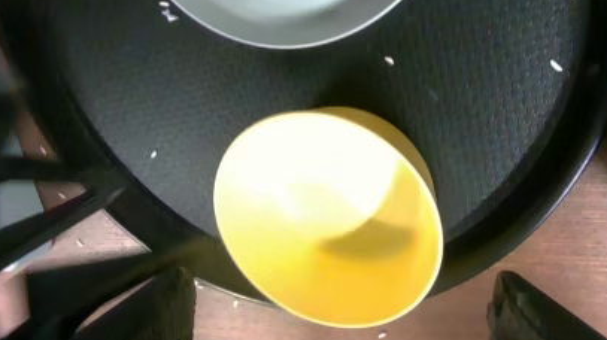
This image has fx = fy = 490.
> What is the projected distance from the fingertips to the yellow bowl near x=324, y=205 along the approach direction? Reply in plain English.
The forward distance from the fingertips along the tool axis to the yellow bowl is 16.8 centimeters.
> Do I correct left or right to get aligned with the round black tray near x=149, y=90? Reply in plain English.
To reach the round black tray, the hand has to go left.
> How much do the fingers need to go left or right to get in line with the yellow bowl? Reply in plain English.
Seen from the wrist camera, the yellow bowl is offset from the fingertips by 1.0 centimeters left.
